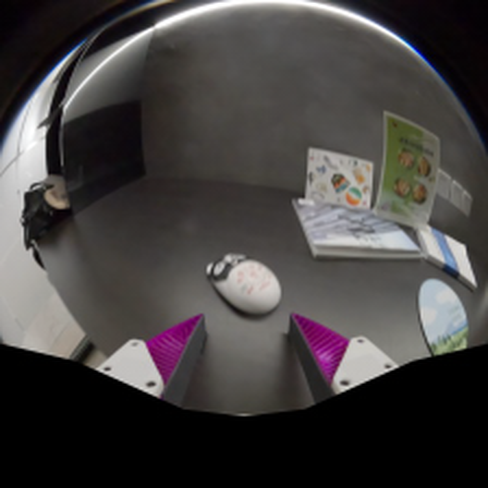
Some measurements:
The width of the small white mouse at (247, 286) is 5.7 centimeters.
From the booklet at (395, 192) to the small white mouse at (247, 286) it is 49.3 centimeters.
The distance between the lens and the booklet at (395, 192) is 38.9 centimeters.
The camera sees the small white mouse at (247, 286) at a depth of 20.8 centimeters.
